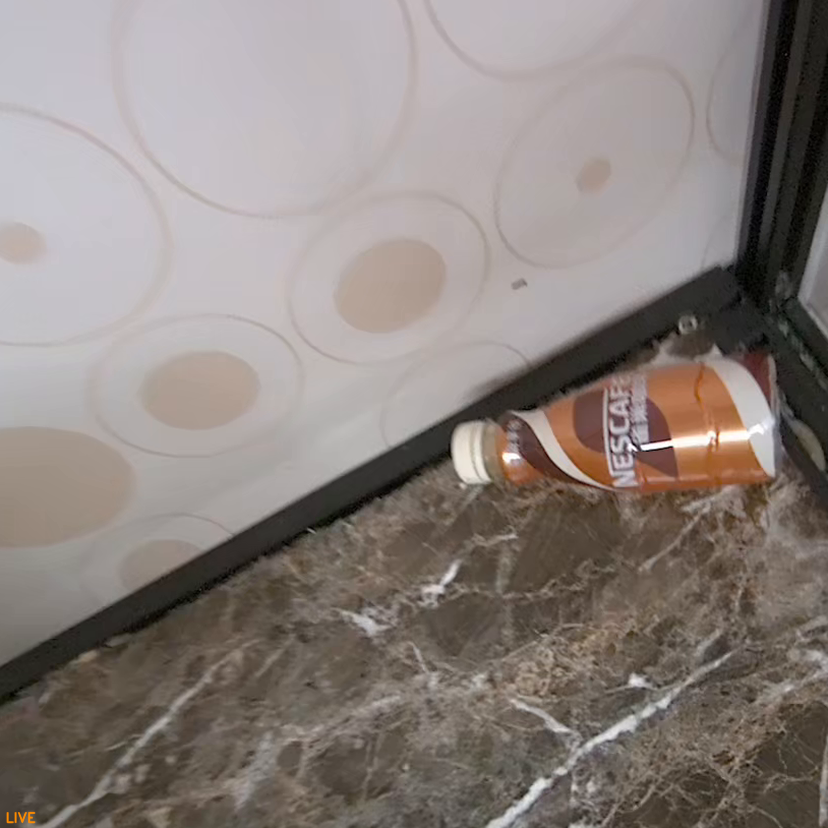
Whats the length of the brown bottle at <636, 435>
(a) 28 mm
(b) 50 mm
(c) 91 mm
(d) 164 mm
d
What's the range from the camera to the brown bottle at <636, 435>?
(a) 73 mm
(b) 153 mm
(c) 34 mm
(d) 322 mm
d
